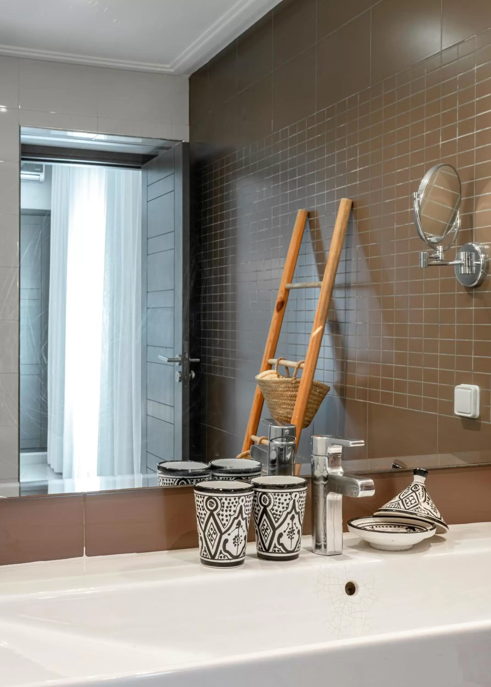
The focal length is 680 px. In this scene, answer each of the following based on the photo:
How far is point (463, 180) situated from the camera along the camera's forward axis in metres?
1.51

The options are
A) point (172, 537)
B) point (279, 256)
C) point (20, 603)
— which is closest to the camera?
point (20, 603)

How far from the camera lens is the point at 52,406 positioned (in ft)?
3.97

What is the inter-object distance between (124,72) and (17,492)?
793mm

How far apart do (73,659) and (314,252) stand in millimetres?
936

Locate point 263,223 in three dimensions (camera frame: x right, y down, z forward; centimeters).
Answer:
(4, -25, 143)

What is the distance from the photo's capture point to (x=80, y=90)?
1.25 metres

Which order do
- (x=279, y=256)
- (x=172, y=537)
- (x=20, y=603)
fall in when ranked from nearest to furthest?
(x=20, y=603)
(x=172, y=537)
(x=279, y=256)

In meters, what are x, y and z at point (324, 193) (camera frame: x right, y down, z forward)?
(0.17, -0.33, 1.50)

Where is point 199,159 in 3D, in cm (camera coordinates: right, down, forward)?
(-9, -37, 135)

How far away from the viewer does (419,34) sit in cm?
151

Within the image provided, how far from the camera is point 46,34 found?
1218 mm

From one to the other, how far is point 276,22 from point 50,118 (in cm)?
53

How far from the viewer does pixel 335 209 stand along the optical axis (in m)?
1.51

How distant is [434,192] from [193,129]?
22.0 inches

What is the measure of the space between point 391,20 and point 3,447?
1.23 meters

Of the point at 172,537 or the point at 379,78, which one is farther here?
the point at 379,78

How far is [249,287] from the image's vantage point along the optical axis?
56.0 inches

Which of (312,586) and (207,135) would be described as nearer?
(312,586)

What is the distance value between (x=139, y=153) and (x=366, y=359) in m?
0.66

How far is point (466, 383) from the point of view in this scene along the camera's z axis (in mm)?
1493

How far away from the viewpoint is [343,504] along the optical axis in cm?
133

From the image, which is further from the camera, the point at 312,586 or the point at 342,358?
the point at 342,358
